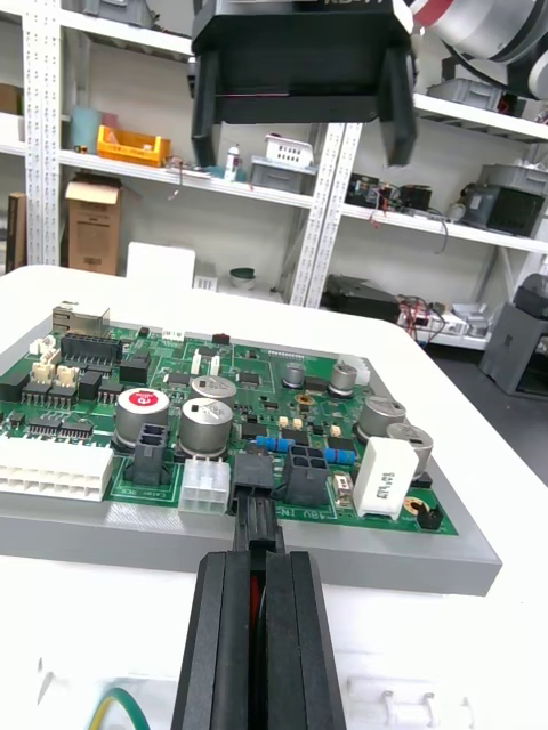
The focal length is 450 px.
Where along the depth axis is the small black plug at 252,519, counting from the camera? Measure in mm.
Depth: 118 millimeters.
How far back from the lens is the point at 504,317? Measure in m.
The point at 504,317 sits about 2.727 meters away.
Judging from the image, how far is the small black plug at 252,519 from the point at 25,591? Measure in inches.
Roughly 3.2 inches.
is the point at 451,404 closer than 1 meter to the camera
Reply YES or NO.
YES
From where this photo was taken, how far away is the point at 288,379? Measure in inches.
Maybe 8.9 inches.
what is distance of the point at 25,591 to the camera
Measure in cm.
Estimated at 13.8 centimeters.
